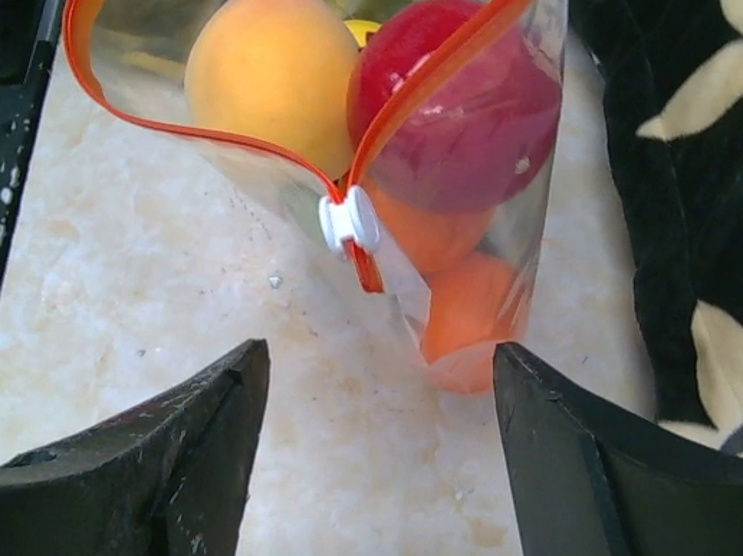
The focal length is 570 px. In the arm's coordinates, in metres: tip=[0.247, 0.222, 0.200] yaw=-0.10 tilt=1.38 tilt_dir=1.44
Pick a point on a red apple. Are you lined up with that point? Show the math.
Red apple: pixel (473, 145)
Going straight down, the gripper lands at: (331, 478)
Error right in the image ≈ 0.024 m
Error up in the image ≈ 0.061 m
Image right, in the arm's axes = (cos(yaw), sin(yaw)) = (cos(-0.10), sin(-0.10)) = (0.995, -0.100)
Image up, in the arm's axes = (-sin(yaw), cos(yaw)) = (0.100, 0.995)
Move = error right × image right + error up × image up = 0.024 × (0.995, -0.100) + 0.061 × (0.100, 0.995) = (0.030, 0.058) m
Goal = tip + move = (0.247, 0.222) + (0.030, 0.058) = (0.277, 0.280) m
Length of the move = √(0.030² + 0.058²) = 0.065 m
Lined up (within 0.02 m)? 0.065 ≥ 0.02, so no
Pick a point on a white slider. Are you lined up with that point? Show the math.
White slider: pixel (352, 220)
Going straight down, the gripper lands at: (331, 478)
Error right in the image ≈ -0.012 m (measured in the arm's xy plane; from this camera angle, the point appears right of the landing spot)
Error up in the image ≈ 0.019 m
Image right, in the arm's axes = (cos(yaw), sin(yaw)) = (cos(-0.10), sin(-0.10)) = (0.995, -0.100)
Image up, in the arm's axes = (-sin(yaw), cos(yaw)) = (0.100, 0.995)
Move = error right × image right + error up × image up = -0.012 × (0.995, -0.100) + 0.019 × (0.100, 0.995) = (-0.010, 0.020) m
Goal = tip + move = (0.247, 0.222) + (-0.010, 0.020) = (0.237, 0.242) m
Length of the move = √((-0.010)² + 0.020²) = 0.022 m
Lined up (within 0.02 m)? 0.022 ≥ 0.02, so no
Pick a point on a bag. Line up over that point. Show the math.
Bag: pixel (364, 76)
Going straight down, the gripper lands at: (331, 478)
Error right in the image ≈ -0.008 m (measured in the arm's xy plane; from this camera angle, the point appears right of the landing spot)
Error up in the image ≈ 0.100 m
Image right, in the arm's axes = (cos(yaw), sin(yaw)) = (cos(-0.10), sin(-0.10)) = (0.995, -0.100)
Image up, in the arm's axes = (-sin(yaw), cos(yaw)) = (0.100, 0.995)
Move = error right × image right + error up × image up = -0.008 × (0.995, -0.100) + 0.100 × (0.100, 0.995) = (0.002, 0.100) m
Goal = tip + move = (0.247, 0.222) + (0.002, 0.100) = (0.249, 0.322) m
Length of the move = √(0.002² + 0.100²) = 0.100 m
Lined up before the move (within 0.02 m)? 0.100 ≥ 0.02, so no
